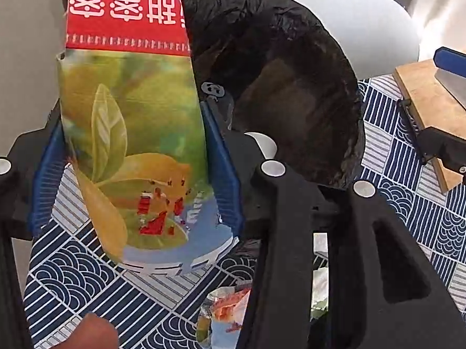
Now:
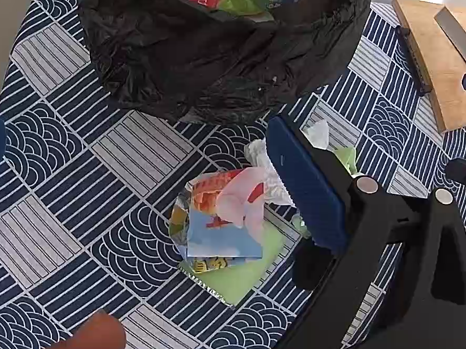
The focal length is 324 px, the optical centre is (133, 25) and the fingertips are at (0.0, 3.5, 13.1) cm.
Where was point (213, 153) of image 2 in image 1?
[229, 266]
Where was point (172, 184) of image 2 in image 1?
[196, 296]
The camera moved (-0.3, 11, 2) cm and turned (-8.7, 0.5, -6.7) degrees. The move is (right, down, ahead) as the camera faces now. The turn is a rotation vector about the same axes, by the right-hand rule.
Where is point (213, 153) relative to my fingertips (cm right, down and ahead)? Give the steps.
Same point in image 1: (229, 266)
Lens distortion: too large to triangulate
Estimated depth: about 29.8 cm
Right of the camera: about 7.9 cm
Down from the camera: about 12.7 cm
From the fingertips = (right, down, depth) - fingertips = (7.9, 12.7, 29.8) - (0.0, 3.5, 13.1) = (7.9, 9.2, 16.7) cm
Would closing now pinch that exact spot? no
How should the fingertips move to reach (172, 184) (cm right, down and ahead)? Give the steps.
Same point in image 1: (196, 296)
Lens distortion: too large to triangulate
Estimated depth: about 27.9 cm
Right of the camera: about 3.7 cm
Down from the camera: about 15.1 cm
From the fingertips = (right, down, depth) - fingertips = (3.7, 15.1, 27.9) - (0.0, 3.5, 13.1) = (3.7, 11.6, 14.8) cm
Would closing now pinch that exact spot? no
